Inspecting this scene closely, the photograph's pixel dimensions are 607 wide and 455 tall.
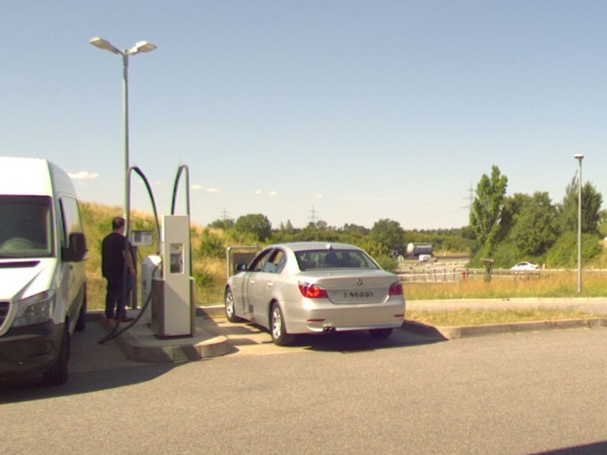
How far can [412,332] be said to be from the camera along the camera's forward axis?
11.2 meters

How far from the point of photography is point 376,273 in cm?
1004

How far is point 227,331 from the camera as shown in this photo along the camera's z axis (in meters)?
11.8

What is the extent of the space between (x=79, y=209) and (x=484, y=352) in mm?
8077

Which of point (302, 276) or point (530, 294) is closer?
point (302, 276)

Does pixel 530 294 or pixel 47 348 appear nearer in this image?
pixel 47 348

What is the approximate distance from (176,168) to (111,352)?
312 centimetres

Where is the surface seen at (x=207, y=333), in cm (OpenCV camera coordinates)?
(-129, 145, 1046)

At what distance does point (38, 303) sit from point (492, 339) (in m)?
6.16

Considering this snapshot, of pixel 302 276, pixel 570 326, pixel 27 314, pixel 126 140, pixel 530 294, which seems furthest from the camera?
pixel 530 294

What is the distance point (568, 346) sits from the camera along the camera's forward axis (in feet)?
31.3

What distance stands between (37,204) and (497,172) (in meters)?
24.8

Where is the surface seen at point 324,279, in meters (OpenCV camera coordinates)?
(0.30, 0.69, 9.85)

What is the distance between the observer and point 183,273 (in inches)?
403

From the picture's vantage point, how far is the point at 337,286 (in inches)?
390

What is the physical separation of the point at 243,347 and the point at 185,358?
1.00m

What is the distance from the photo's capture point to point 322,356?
31.1ft

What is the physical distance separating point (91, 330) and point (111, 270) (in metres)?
1.02

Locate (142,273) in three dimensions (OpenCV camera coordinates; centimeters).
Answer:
(-244, 70, 1189)

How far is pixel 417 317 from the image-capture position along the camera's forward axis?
12.4 meters

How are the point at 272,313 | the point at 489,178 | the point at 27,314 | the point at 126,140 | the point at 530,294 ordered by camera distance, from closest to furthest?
the point at 27,314 → the point at 272,313 → the point at 126,140 → the point at 530,294 → the point at 489,178

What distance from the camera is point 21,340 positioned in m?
7.65
